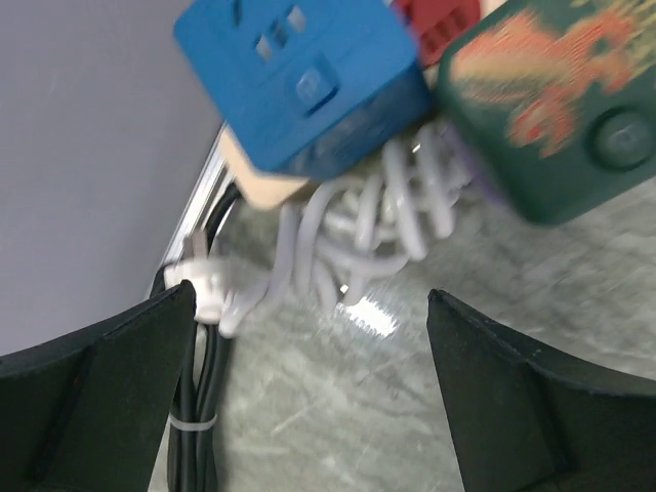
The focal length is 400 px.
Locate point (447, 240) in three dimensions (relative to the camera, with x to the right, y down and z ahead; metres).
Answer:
(0.060, -0.004, 0.200)

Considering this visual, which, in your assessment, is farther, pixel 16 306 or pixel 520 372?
pixel 16 306

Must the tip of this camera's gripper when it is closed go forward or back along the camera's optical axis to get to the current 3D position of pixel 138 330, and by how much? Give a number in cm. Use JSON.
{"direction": "back", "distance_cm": 4.4}

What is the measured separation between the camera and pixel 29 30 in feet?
0.432

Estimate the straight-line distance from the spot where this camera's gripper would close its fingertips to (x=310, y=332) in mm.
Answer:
89

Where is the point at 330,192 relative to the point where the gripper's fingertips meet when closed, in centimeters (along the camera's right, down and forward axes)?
(0.8, -4.2, 2.5)

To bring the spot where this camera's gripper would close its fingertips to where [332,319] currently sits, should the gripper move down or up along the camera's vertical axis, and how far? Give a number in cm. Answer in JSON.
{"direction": "down", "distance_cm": 2.2}

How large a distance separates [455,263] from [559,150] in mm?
106

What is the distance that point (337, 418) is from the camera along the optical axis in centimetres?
23.7

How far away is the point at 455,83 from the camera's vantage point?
104 millimetres

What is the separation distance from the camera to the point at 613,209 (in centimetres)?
17.6

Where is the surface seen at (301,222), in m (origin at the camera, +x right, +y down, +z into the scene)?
(-0.010, -0.011, 0.170)

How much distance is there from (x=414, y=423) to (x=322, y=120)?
18.0 cm

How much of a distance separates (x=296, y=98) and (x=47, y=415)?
3.77 inches

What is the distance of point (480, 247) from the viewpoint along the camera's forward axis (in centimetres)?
19.6

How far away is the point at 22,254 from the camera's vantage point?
18.1 cm

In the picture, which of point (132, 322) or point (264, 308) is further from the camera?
point (264, 308)

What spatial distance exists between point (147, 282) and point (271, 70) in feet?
0.658

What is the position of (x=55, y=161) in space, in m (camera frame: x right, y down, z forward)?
(-0.114, -0.037, 0.167)

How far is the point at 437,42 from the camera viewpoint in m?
0.159

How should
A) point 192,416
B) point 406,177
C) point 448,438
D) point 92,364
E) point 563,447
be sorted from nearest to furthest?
point 563,447, point 92,364, point 406,177, point 448,438, point 192,416

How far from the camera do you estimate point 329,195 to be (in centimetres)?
17.4

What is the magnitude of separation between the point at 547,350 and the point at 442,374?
4.5 centimetres

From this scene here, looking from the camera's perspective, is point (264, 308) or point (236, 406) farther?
point (236, 406)

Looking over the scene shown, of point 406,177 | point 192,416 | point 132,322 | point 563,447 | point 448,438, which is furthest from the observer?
point 192,416

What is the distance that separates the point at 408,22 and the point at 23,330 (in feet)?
0.791

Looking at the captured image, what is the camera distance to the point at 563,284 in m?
0.188
